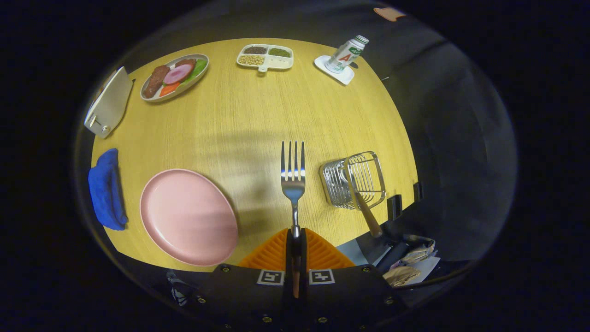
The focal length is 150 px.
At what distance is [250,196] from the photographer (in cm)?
26.9

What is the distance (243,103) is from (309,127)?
0.165 meters

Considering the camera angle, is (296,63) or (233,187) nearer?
(233,187)

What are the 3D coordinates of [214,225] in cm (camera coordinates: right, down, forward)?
(-15.5, 11.1, 22.6)

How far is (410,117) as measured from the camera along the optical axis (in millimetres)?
653

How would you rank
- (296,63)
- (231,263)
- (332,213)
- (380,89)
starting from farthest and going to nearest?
(380,89), (296,63), (332,213), (231,263)

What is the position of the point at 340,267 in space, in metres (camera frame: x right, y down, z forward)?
(0.025, 0.067, 0.072)

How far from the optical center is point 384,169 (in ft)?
1.330

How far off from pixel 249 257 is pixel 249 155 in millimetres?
231

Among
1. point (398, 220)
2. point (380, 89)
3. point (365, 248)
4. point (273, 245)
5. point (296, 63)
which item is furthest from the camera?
point (365, 248)

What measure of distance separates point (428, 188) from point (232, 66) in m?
1.198

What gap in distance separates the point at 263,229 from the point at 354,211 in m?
0.221

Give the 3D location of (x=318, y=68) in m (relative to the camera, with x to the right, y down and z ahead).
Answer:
(0.063, -0.393, 0.385)

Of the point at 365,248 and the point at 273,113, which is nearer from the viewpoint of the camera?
the point at 273,113

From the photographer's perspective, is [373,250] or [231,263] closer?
[231,263]

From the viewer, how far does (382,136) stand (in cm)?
42.2

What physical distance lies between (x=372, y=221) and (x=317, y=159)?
0.193m

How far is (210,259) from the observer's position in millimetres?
201

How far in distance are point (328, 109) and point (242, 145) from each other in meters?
0.243

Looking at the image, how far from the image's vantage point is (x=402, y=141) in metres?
0.470

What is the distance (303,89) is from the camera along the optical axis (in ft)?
1.139

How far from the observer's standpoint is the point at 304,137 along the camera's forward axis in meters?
0.324

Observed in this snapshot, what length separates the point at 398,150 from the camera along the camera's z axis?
1.473 ft
